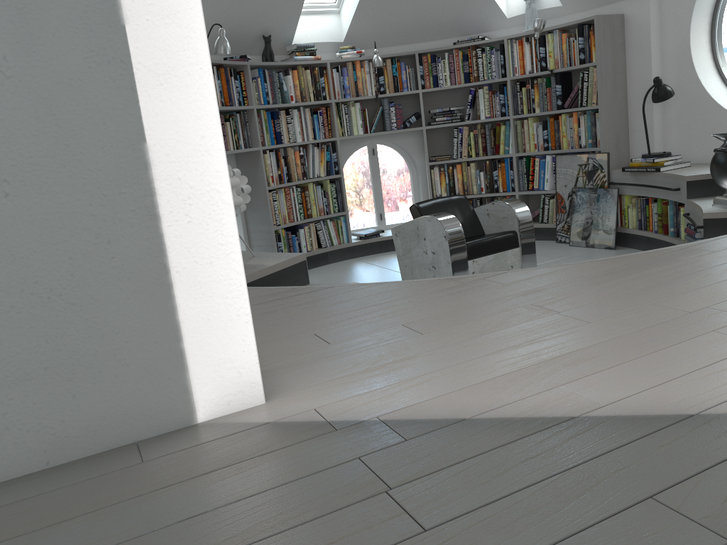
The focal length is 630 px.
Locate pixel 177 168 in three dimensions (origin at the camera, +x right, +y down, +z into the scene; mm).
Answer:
(-396, -181, 1341)

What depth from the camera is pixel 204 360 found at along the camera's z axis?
55.7 inches

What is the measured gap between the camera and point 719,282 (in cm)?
199

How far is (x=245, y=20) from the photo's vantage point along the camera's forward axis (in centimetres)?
568

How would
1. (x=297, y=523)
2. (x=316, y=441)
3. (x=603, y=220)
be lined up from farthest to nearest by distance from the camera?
(x=603, y=220), (x=316, y=441), (x=297, y=523)

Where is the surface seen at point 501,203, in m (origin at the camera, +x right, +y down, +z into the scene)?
(1.05, -0.38, 4.80)

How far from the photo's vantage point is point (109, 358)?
1.33 metres

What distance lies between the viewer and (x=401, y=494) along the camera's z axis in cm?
105

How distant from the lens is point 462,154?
666cm

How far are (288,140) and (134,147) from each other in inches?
198

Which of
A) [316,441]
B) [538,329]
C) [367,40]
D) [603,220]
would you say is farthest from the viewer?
[367,40]

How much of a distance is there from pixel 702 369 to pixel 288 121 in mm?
5297

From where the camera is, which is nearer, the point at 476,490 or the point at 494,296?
the point at 476,490

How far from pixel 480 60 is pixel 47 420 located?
588 cm

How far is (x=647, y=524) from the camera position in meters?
0.90

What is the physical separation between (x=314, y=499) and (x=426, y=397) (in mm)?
425

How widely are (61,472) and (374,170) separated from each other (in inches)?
238

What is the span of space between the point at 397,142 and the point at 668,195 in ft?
9.70

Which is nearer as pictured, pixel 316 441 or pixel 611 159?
pixel 316 441

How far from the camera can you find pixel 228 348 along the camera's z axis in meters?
1.44

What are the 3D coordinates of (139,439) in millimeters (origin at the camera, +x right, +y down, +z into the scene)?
(-489, 406, 1373)

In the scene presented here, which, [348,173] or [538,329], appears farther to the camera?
[348,173]

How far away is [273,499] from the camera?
1083 millimetres
